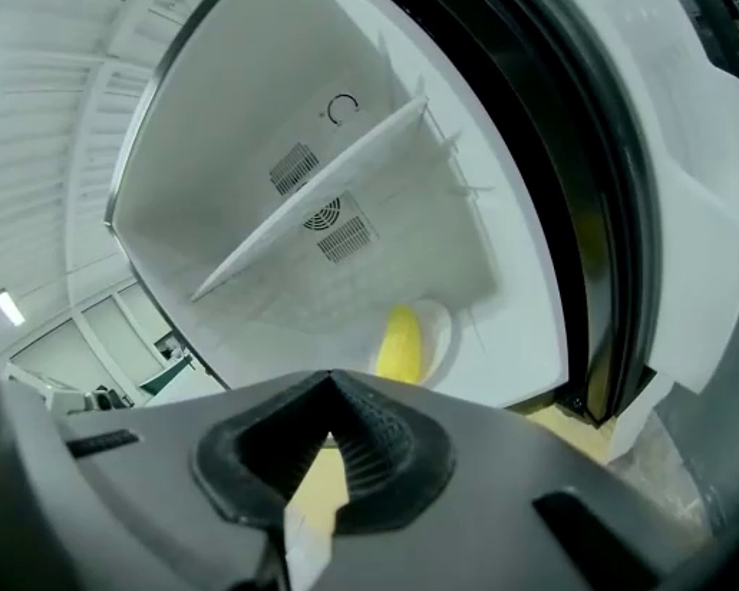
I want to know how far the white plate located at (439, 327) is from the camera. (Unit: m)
0.329 m.

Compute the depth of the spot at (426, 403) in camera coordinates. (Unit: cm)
It's 8.0 cm away.

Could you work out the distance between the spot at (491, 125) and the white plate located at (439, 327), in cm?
About 27.9 cm.

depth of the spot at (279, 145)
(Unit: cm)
I'd say 28.1 cm.

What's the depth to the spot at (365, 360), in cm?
About 36.3 cm from the camera.

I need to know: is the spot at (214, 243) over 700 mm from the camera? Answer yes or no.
no

